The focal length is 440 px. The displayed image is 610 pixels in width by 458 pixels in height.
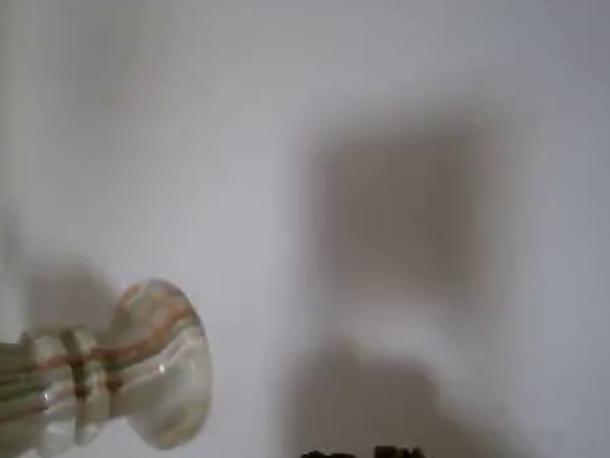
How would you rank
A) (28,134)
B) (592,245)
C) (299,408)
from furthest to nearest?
(28,134)
(299,408)
(592,245)

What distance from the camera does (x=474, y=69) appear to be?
4.67 inches

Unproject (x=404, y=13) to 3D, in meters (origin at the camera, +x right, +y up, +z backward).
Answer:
(0.026, 0.057, -0.130)

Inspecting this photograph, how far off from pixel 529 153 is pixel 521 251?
23 mm

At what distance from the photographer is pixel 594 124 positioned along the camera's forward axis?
104 millimetres

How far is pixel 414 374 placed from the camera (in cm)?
12.9

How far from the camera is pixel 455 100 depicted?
12.2cm

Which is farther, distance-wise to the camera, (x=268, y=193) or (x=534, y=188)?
(x=268, y=193)

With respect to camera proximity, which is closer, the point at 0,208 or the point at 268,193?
the point at 268,193

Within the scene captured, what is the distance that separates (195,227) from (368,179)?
8.6 centimetres

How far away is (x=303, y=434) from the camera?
15.5cm

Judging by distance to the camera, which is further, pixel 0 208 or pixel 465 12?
pixel 0 208

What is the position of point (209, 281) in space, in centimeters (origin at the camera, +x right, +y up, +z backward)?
(-4.1, -2.2, -18.5)

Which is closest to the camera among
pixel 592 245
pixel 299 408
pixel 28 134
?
pixel 592 245

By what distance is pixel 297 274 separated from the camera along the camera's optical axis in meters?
0.155

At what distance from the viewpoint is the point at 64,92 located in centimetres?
26.3

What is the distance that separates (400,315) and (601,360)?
0.048 metres

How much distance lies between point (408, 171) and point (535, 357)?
0.189 feet

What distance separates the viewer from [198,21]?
183 millimetres

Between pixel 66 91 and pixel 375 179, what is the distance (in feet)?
0.704

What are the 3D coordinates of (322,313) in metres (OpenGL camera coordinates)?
(0.006, -0.029, -0.149)

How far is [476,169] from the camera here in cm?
11.8

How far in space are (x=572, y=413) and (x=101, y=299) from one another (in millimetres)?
231
